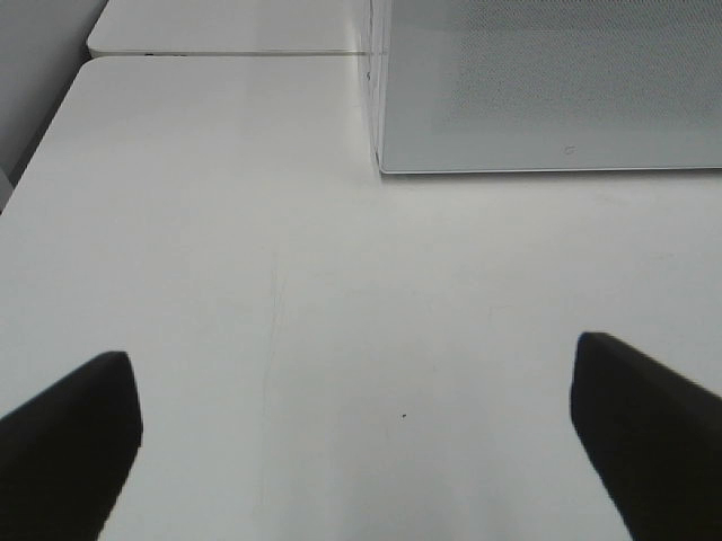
[request] Which would the camera see as farther away: the spot at pixel x=450, y=507 or the spot at pixel x=235, y=356?
[reply] the spot at pixel x=235, y=356
[request] Which is closest to the camera between the spot at pixel x=247, y=211 and the spot at pixel x=105, y=113?
[reply] the spot at pixel x=247, y=211
[request] Camera distance of the spot at pixel x=317, y=228?
[reply] 49.9 cm
[request] Give the 3D distance separating the spot at pixel x=247, y=211 and the spot at pixel x=235, y=356.
[reply] 15.2 cm
[request] Can you measure the spot at pixel x=115, y=298 to the spot at pixel x=317, y=228?
[reply] 17.5 cm
[request] Give me the range from the camera to the spot at pixel x=531, y=129.
[reply] 49.7 cm
